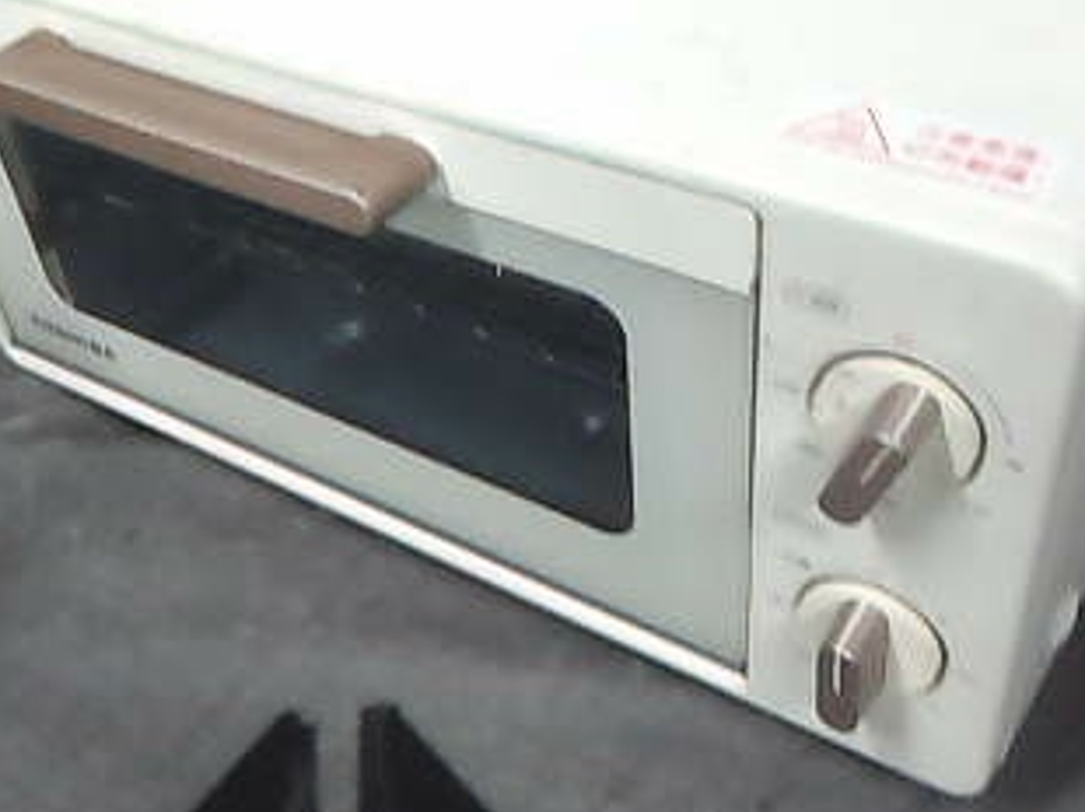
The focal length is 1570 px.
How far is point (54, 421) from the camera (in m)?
0.595
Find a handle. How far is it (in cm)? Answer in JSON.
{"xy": [327, 176], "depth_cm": 36.1}
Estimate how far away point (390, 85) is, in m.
0.364
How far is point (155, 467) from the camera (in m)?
0.570
